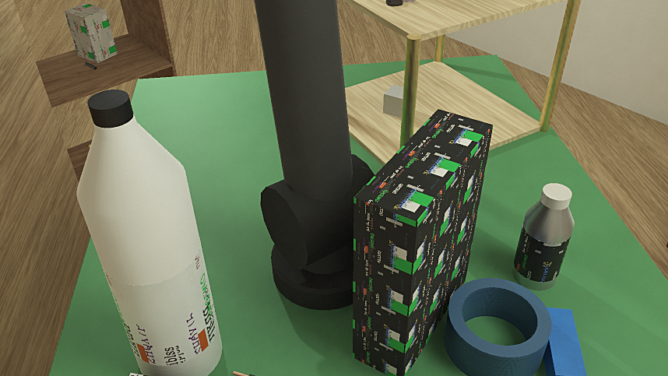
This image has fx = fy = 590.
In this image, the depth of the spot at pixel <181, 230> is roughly 0.498 m.
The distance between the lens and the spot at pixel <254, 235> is 0.779 m.
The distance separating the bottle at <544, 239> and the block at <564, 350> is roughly 0.120 m.
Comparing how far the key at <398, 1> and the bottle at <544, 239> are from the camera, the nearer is the bottle.
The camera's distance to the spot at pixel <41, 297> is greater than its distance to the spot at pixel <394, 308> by 0.492 m.
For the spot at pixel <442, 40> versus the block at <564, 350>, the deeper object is the spot at pixel <442, 40>.
